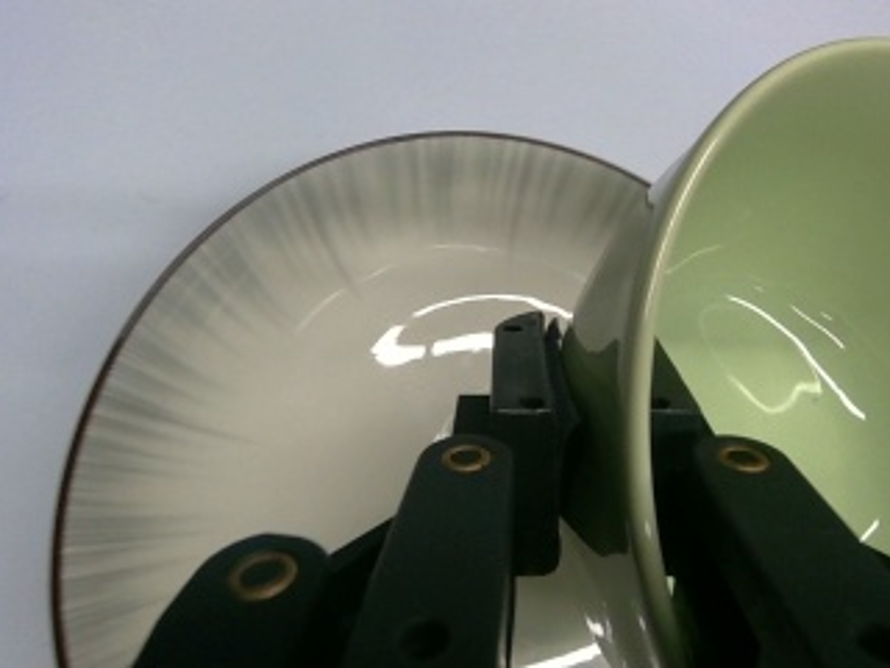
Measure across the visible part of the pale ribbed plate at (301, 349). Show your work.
Real span ≈ 14.1 cm
Edges: (60, 636), (508, 137)
Apparent span = √((508 - 60)² + (636 - 137)²) = 671 px
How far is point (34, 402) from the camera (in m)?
0.133
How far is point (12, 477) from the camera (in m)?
0.128
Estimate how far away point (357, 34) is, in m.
0.190
